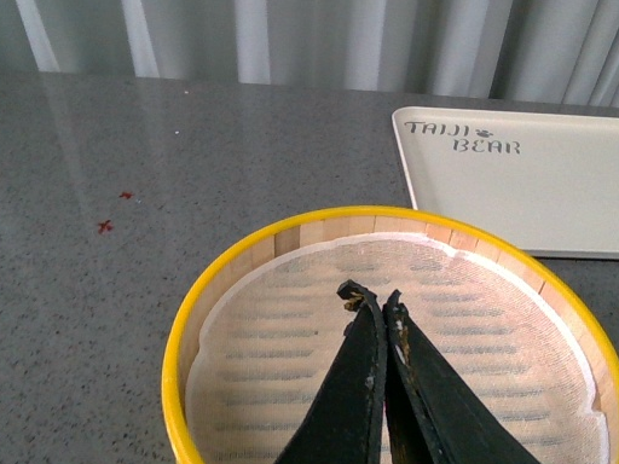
Q1. I'm checking: the surface at 601,181 further than 1000 mm from the camera? (Y/N)
A1. N

Q2. I'm checking: the surface at 213,325 further than 500 mm from the camera? (Y/N)
A2. N

Q3. I'm checking: the surface at 549,264 further than 200 mm from the camera? (Y/N)
A3. Y

Q4. I'm checking: the surface at 15,462 further than 360 mm from the camera? (Y/N)
A4. N

Q5. I'm checking: the surface at 243,0 further than 300 mm from the camera? (Y/N)
A5. Y

Q6. I'm checking: the surface at 618,320 further than 190 mm from the camera? (Y/N)
A6. Y

